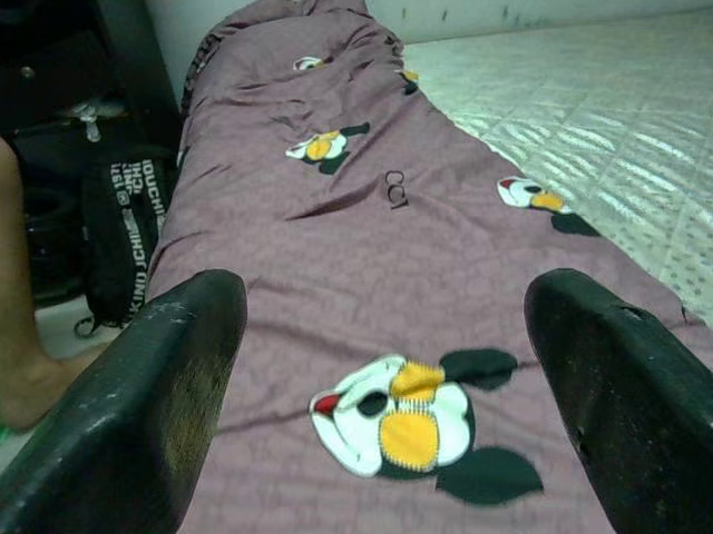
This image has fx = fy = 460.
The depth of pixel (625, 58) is 99 cm.
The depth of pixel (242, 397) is 31 cm.
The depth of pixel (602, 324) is 7 cm.
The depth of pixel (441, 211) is 48 cm.
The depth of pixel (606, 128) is 68 cm.
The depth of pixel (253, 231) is 48 cm.
